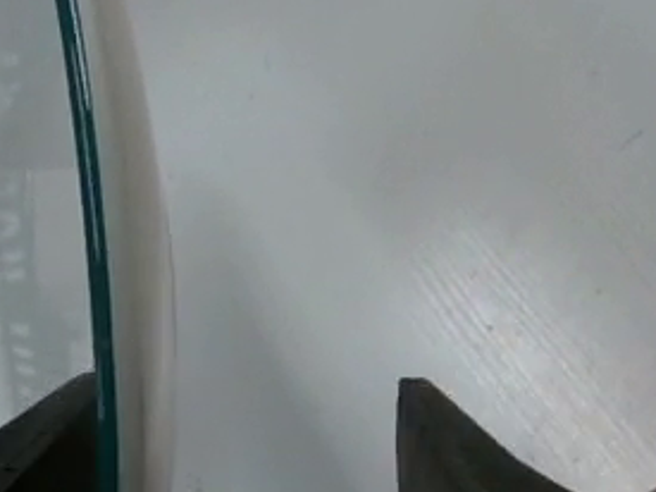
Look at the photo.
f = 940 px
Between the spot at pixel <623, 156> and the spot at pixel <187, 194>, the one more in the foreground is the spot at pixel <623, 156>.
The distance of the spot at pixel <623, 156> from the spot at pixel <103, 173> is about 42.2 cm.
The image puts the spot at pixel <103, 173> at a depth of 10.6 cm.
